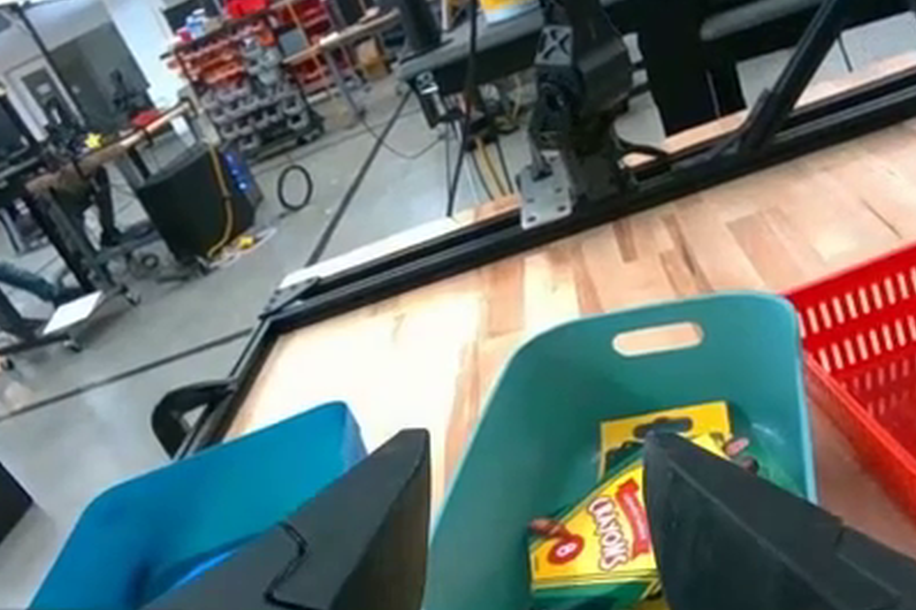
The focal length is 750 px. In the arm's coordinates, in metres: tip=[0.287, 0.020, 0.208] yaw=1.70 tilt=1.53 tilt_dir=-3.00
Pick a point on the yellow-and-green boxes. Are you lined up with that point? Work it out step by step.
Yellow-and-green boxes: at (613, 530)
Where the gripper would land if lowered vertically: below the image
Error right in the image ≈ -0.003 m
Error up in the image ≈ 0.161 m
Image right, in the arm's axes = (cos(yaw), sin(yaw)) = (cos(1.70), sin(1.70)) = (-0.129, 0.992)
Image up, in the arm's axes = (-sin(yaw), cos(yaw)) = (-0.992, -0.129)
Move = error right × image right + error up × image up = -0.003 × (-0.129, 0.992) + 0.161 × (-0.992, -0.129) = (-0.159, -0.024) m
Goal = tip + move = (0.287, 0.020) + (-0.159, -0.024) = (0.128, -0.004) m
Length of the move = √((-0.159)² + (-0.024)²) = 0.161 m
Lined up (within 0.02 m)? 0.161 ≥ 0.02, so no
